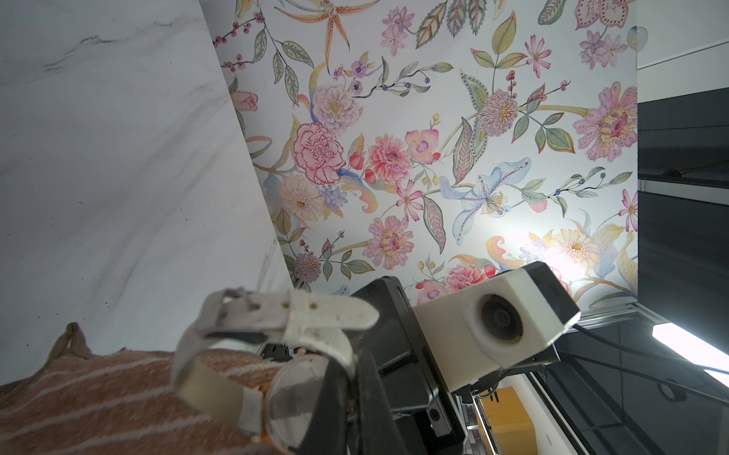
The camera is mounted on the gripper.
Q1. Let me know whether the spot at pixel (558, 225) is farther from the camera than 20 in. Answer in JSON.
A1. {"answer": true}

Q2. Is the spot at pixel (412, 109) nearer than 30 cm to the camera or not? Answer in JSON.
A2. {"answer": false}

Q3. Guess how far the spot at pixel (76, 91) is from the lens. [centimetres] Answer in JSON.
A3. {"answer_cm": 27.3}

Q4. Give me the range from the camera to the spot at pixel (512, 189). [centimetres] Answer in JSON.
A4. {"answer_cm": 67.3}

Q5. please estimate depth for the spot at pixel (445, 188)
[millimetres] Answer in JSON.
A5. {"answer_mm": 682}

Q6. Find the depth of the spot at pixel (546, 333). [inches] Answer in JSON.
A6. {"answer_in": 4.1}

